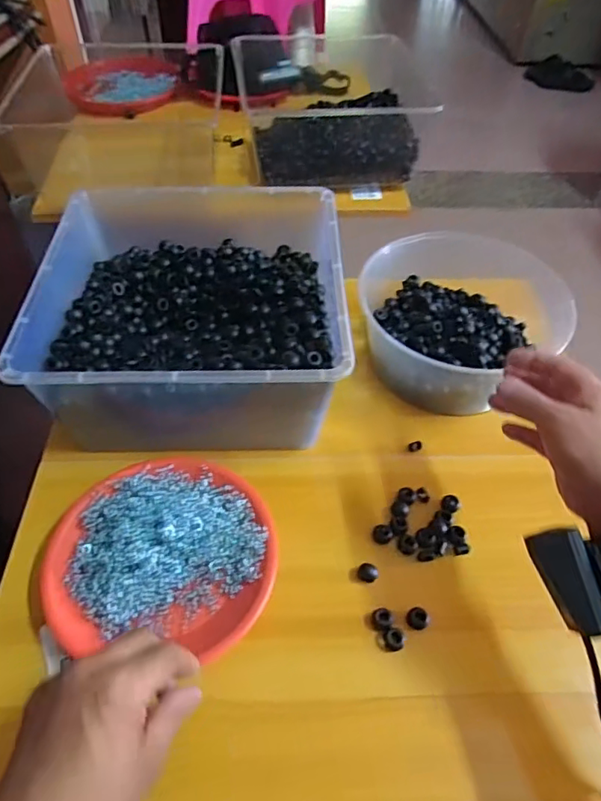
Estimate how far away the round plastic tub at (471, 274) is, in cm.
63.0
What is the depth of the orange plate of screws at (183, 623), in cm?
49.5
